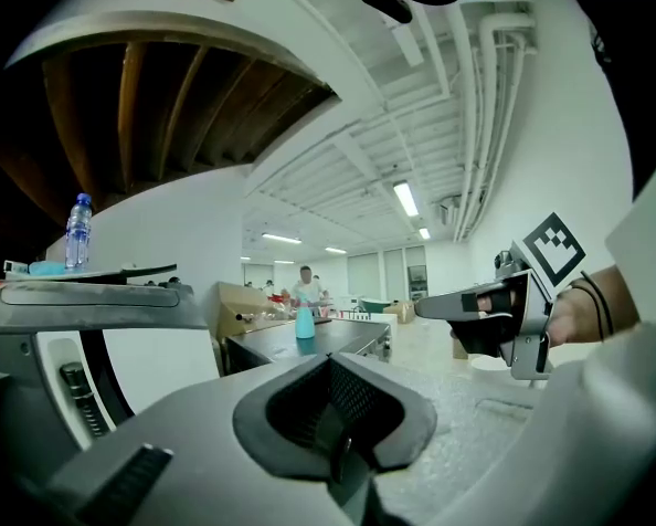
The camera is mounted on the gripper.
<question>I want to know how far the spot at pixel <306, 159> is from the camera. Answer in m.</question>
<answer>1.97</answer>
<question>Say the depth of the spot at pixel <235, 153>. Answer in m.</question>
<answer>1.44</answer>
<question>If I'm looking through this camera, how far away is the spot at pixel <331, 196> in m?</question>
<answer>2.92</answer>
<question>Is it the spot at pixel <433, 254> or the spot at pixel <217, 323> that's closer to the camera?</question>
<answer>spot at pixel <217, 323></answer>
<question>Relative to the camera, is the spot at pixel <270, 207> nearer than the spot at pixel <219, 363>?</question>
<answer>no</answer>
